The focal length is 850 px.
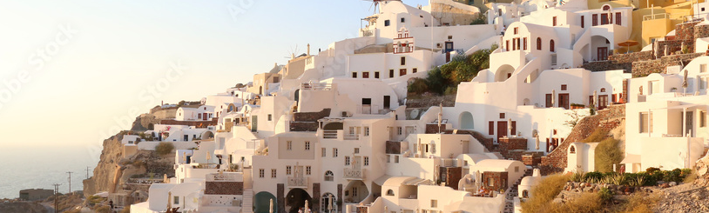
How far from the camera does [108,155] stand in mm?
65757

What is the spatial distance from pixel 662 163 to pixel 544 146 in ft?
37.3

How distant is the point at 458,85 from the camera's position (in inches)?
1675

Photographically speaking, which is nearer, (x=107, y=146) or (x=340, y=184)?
(x=340, y=184)

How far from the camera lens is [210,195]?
4062 cm

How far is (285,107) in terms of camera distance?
4644 centimetres

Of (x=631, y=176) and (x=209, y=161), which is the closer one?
(x=631, y=176)

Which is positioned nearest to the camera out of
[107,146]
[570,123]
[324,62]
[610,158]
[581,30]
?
[610,158]

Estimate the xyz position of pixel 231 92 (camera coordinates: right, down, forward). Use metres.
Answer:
(-10.28, -1.16, 71.15)

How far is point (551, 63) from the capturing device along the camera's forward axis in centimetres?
4294

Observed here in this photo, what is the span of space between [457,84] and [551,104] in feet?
23.0

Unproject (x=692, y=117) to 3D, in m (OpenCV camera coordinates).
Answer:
(11.72, 0.39, 29.42)

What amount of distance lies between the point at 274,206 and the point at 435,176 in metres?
8.25

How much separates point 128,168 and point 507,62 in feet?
92.7

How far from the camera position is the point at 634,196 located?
71.0 feet

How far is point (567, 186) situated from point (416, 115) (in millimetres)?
20568

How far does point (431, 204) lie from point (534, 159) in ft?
16.1

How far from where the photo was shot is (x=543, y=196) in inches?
988

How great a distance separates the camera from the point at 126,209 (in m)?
50.2

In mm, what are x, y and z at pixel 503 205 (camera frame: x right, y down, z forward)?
(5734, 3834, 32837)

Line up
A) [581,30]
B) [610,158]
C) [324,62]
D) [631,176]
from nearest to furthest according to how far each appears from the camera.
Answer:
1. [631,176]
2. [610,158]
3. [581,30]
4. [324,62]

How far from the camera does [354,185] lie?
4173cm

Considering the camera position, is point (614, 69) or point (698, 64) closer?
point (698, 64)
